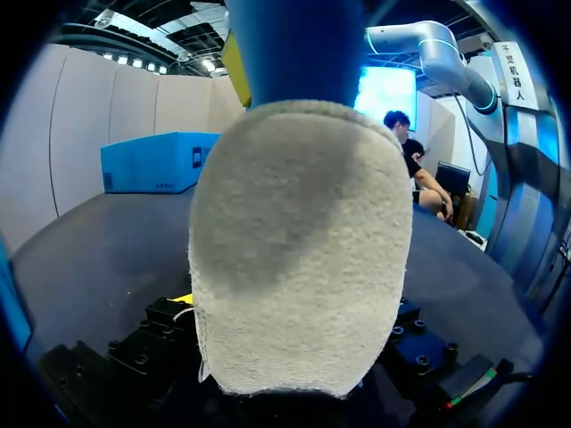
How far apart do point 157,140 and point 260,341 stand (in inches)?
17.57

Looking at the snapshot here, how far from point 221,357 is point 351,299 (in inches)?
1.67

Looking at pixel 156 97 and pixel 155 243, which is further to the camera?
pixel 156 97

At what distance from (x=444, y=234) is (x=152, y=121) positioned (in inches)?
110.04

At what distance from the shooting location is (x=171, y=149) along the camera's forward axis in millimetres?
339

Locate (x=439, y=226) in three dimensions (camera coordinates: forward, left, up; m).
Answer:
(0.311, -0.343, -0.019)

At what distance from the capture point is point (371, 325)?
4.2cm

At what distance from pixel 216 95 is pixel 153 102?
92.4cm

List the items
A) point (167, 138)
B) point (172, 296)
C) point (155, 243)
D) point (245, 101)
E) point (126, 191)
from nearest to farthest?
point (245, 101) < point (172, 296) < point (155, 243) < point (167, 138) < point (126, 191)

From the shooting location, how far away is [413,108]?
3.919 ft

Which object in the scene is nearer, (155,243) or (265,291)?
(265,291)

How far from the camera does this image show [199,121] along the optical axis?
2240mm

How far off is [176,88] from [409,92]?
9.015 ft

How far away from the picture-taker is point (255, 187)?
0.041 metres

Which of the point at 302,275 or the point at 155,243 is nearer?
the point at 302,275

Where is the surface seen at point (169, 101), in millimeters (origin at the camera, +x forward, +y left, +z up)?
(1802, 1505, 1553)

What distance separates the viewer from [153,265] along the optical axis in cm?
15.8

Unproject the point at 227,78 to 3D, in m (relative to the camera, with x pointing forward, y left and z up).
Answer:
(2.033, 0.799, 1.982)

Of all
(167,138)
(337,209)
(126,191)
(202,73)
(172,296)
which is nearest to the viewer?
(337,209)

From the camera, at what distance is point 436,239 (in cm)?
25.7

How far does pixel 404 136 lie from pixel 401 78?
68.7 cm

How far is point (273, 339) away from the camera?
0.133ft

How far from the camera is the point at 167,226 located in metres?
0.241
